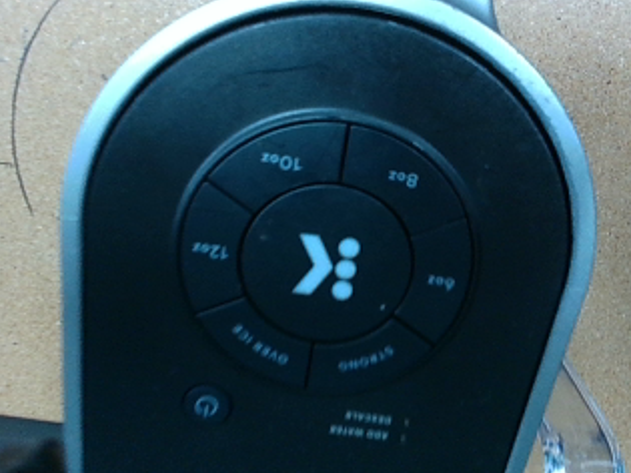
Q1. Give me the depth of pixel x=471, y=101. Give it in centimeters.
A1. 12.4 cm.

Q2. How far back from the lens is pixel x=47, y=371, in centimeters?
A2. 52.6 cm.

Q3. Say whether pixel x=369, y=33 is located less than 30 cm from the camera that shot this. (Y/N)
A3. Y.

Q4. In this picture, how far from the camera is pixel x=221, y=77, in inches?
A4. 4.9 in.

